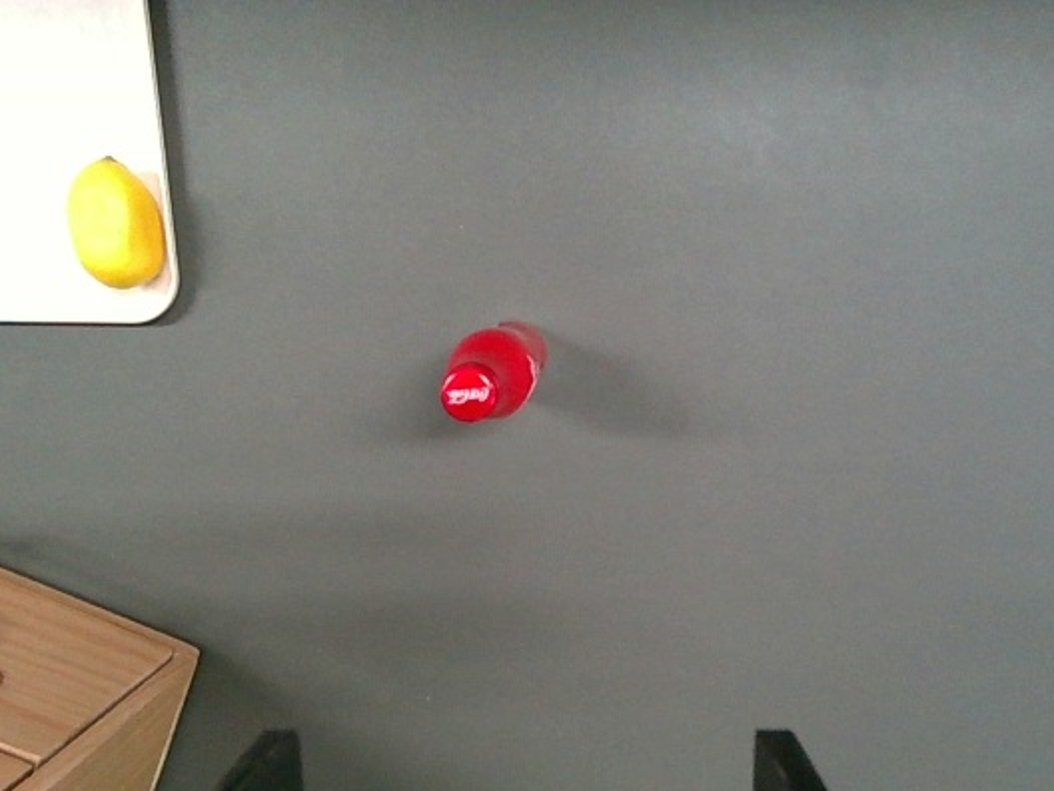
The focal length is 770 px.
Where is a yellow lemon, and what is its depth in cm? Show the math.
Position in the image: (112, 214)
Endpoints: (99, 161), (131, 287)
Apparent size = √((131 - 99)² + (287 - 161)²) = 130 px
Physical size ≈ 8.1 cm
Distance from the camera = focal length × physical size / apparent size = 770 × 8.1 / 130 = 48.0 cm
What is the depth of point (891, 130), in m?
0.514
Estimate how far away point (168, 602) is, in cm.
61.8
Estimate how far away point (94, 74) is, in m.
0.517
